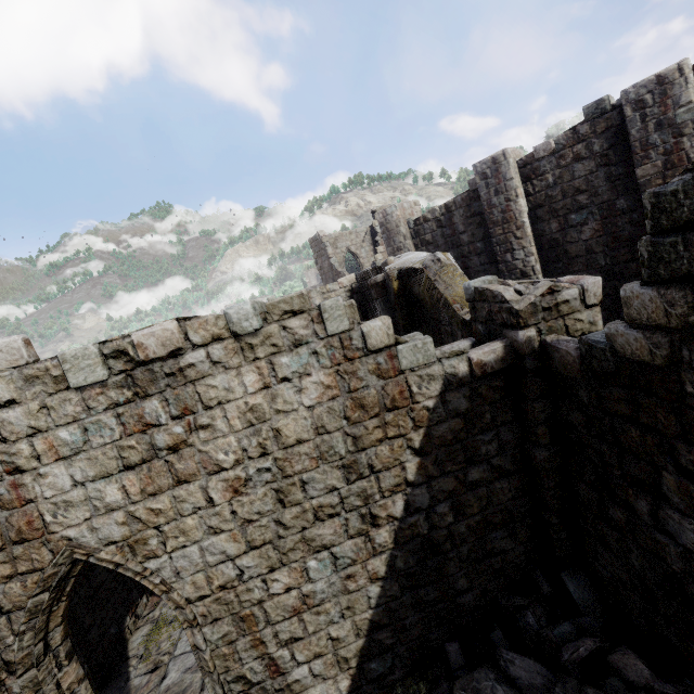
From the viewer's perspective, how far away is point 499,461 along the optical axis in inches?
212

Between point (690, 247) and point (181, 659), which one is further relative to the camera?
point (181, 659)

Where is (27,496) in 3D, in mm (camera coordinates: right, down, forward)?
(-3958, 1848, 4301)

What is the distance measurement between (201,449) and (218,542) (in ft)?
4.50

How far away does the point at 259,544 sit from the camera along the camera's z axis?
16.1 feet

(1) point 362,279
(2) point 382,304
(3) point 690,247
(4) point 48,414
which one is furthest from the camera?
(1) point 362,279

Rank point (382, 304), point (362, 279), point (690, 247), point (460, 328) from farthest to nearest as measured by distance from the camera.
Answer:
point (362, 279), point (382, 304), point (460, 328), point (690, 247)

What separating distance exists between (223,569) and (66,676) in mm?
2554

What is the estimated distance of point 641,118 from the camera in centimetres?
905

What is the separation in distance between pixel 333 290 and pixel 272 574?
1074cm

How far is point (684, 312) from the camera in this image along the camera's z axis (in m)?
2.93

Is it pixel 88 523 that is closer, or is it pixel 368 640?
pixel 88 523

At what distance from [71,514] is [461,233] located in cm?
1419

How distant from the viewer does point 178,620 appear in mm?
8211

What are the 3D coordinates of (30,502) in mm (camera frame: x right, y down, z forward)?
(-3928, 1934, 4312)

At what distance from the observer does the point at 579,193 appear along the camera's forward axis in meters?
10.8

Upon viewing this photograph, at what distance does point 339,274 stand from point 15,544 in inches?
858

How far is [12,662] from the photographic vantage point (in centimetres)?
443

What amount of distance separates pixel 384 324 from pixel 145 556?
14.6ft

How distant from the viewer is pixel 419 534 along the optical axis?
5305 mm

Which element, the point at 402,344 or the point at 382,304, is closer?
the point at 402,344

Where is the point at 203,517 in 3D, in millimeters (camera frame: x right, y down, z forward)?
(-1944, 2311, 4695)

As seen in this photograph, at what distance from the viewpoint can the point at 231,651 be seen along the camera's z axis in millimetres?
5043
